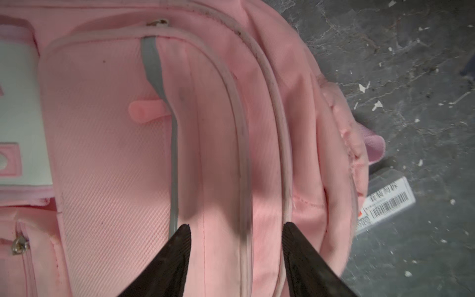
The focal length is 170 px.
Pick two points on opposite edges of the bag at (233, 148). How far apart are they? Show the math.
Real span: about 22.8 cm
Edges: (47, 148), (366, 148)
Span in the image = 366 - 47 = 319 px
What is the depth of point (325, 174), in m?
0.11
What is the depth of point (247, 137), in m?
0.10
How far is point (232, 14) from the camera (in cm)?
11.3
